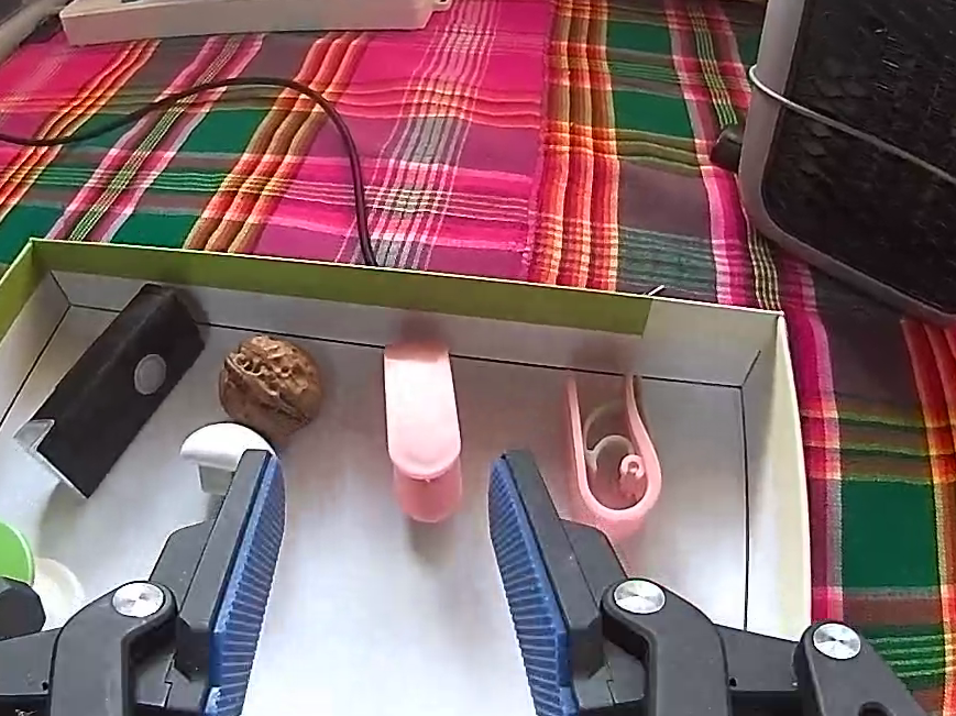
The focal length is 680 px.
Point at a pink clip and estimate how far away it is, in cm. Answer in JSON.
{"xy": [422, 432], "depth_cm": 16.2}
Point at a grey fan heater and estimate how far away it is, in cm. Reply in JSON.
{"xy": [921, 103], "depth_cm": 14.4}
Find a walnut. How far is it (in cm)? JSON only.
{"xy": [271, 386], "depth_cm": 17.9}
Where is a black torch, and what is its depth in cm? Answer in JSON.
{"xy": [114, 403], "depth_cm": 18.6}
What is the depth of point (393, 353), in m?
0.183
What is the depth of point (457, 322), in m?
0.189
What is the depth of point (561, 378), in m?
0.192
